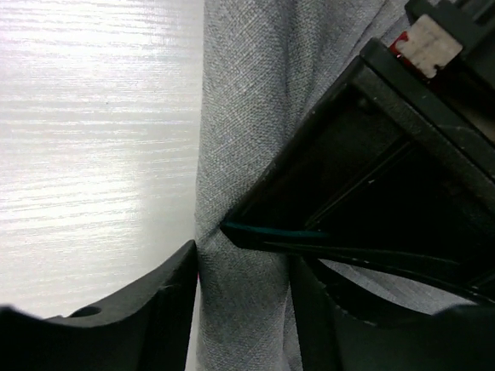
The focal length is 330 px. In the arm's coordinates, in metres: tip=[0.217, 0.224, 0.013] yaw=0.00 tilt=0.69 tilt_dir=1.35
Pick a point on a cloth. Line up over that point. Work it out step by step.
Cloth: pixel (276, 52)
Where the gripper would land: (241, 248)
Error right in the picture ≈ 0.011 m
Error up in the picture ≈ 0.080 m
Picture right, in the arm's axes = (cos(yaw), sin(yaw)) = (cos(0.00), sin(0.00)) = (1.000, 0.000)
Picture up, in the arm's axes = (-sin(yaw), cos(yaw)) = (0.000, 1.000)
Move = error right × picture right + error up × picture up = 0.011 × (1.000, 0.000) + 0.080 × (0.000, 1.000) = (0.011, 0.080) m
Target = tip + move = (0.217, 0.224) + (0.011, 0.080) = (0.228, 0.304) m
Distance to move = √(0.011² + 0.080²) = 0.081 m
Lined up to begin with (within 0.02 m)? 0.081 ≥ 0.02, so no
